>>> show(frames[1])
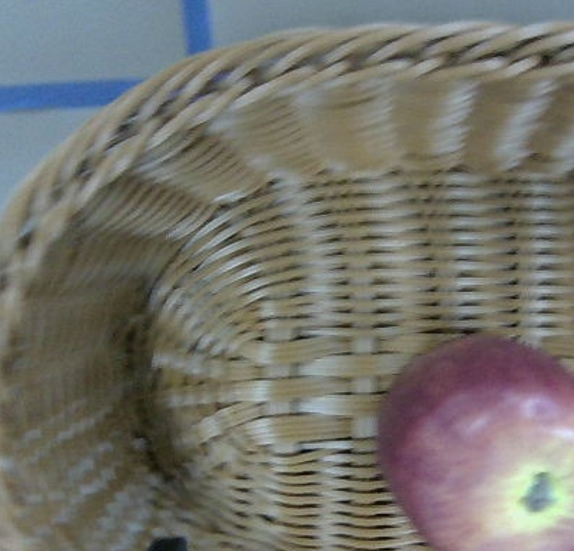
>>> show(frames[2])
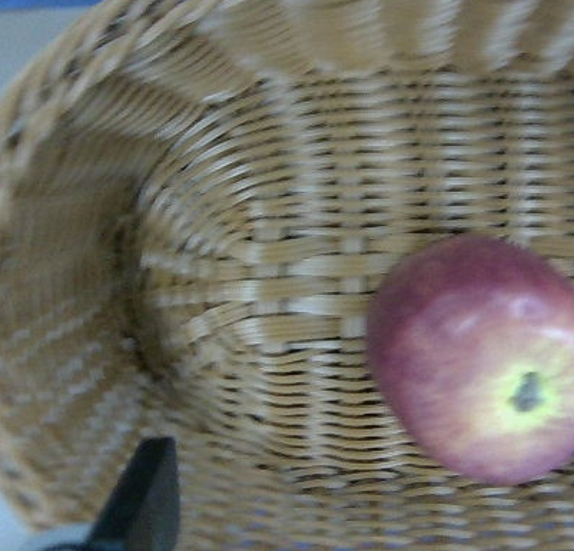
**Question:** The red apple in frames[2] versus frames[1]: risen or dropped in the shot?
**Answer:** Risen.

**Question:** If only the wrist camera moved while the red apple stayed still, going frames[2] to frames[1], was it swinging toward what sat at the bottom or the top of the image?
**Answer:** The top.

